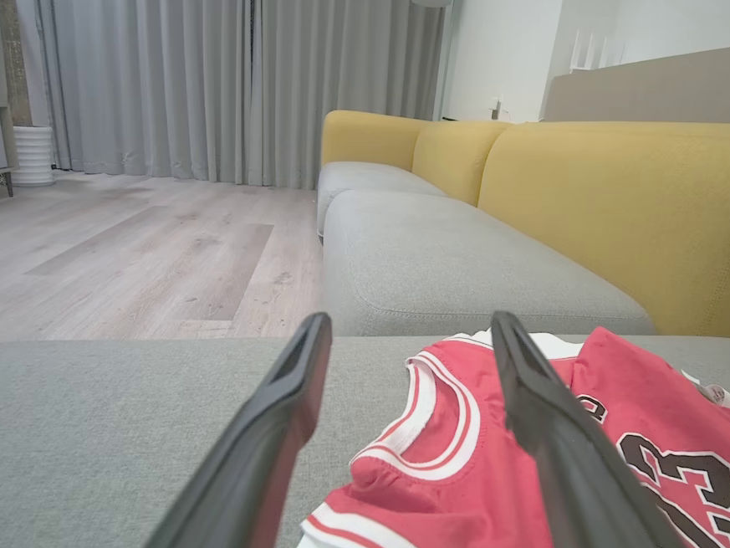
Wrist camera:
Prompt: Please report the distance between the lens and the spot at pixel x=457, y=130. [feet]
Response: roughly 6.5 ft

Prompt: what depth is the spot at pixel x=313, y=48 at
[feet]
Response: roughly 10.9 ft

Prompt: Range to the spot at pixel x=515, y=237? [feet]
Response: roughly 3.3 ft

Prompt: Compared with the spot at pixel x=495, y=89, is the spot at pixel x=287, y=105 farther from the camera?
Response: yes

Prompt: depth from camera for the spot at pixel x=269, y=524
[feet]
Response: roughly 0.2 ft

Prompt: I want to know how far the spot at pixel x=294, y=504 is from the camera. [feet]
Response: roughly 0.7 ft

